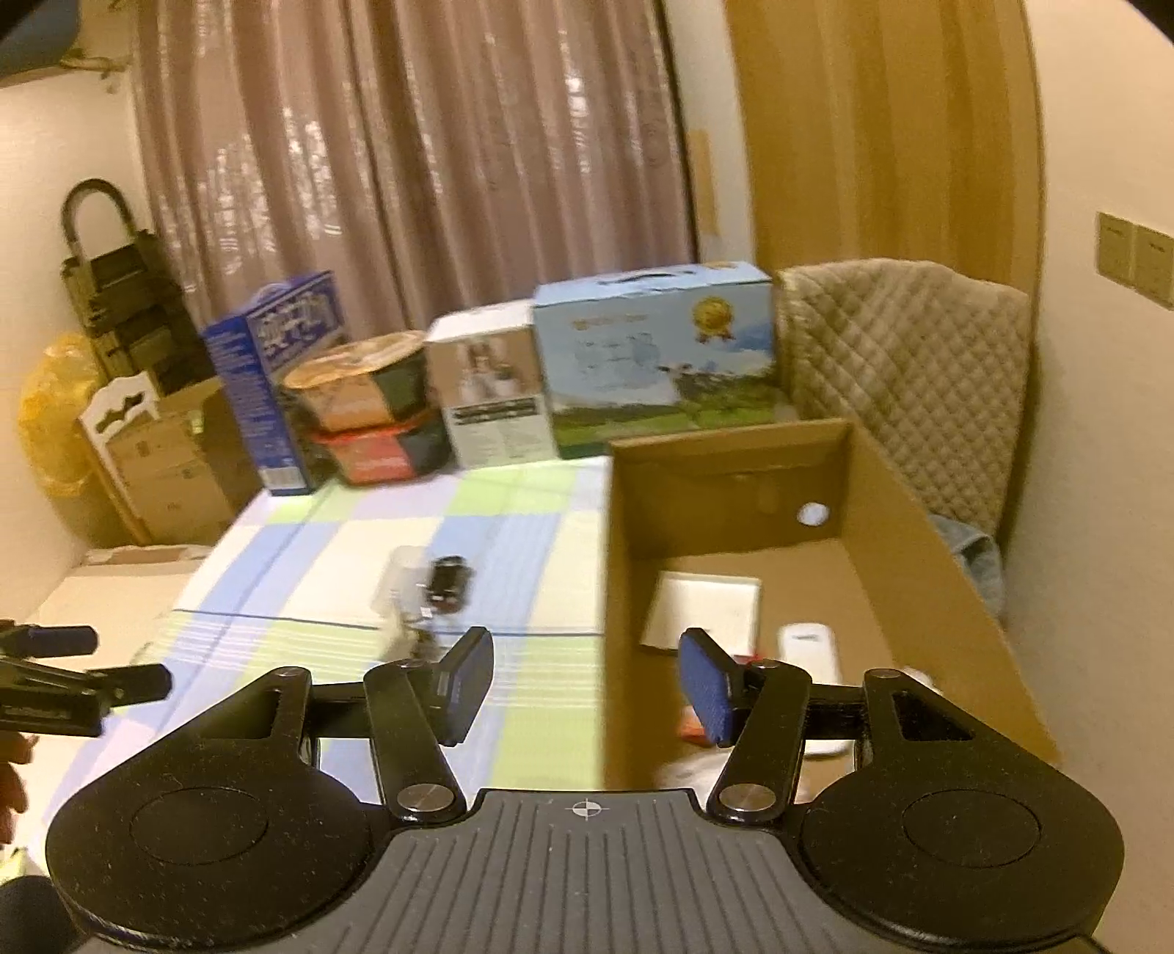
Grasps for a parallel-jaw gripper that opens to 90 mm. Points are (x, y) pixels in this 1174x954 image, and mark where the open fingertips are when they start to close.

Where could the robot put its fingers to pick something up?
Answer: [[420, 589], [473, 589]]

